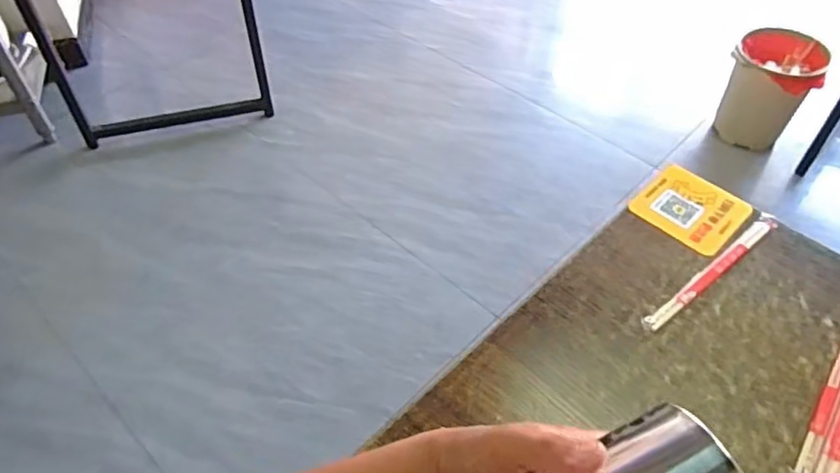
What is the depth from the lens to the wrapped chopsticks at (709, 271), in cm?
60.0
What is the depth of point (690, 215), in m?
0.657
